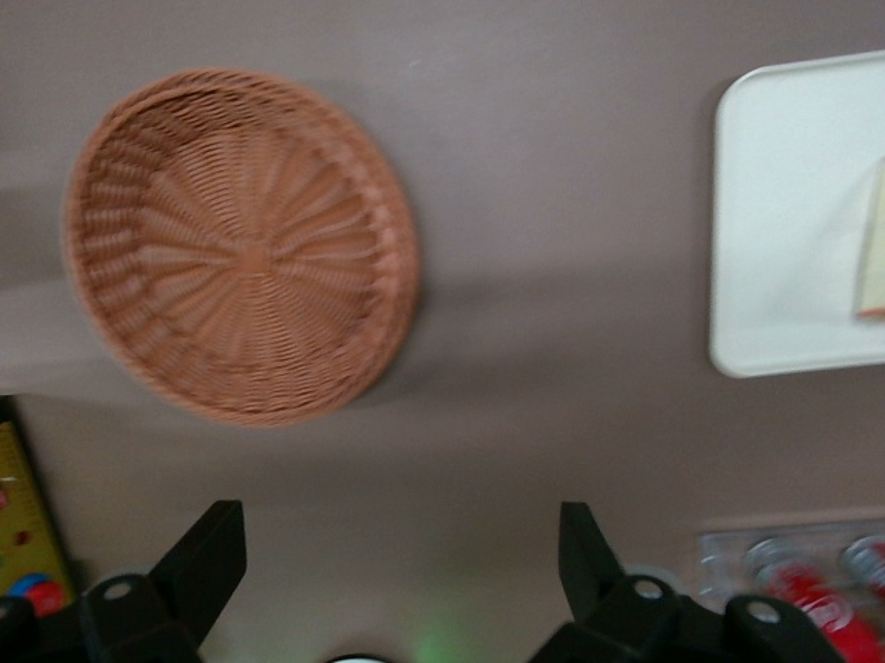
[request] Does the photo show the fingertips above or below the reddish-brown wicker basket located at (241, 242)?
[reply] below
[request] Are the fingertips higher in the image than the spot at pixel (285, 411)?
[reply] no
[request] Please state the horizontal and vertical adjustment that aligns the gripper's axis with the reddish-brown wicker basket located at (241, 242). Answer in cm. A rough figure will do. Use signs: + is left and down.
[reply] (17, -8)
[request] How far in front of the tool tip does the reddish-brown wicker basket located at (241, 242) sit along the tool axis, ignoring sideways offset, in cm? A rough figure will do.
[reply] 33
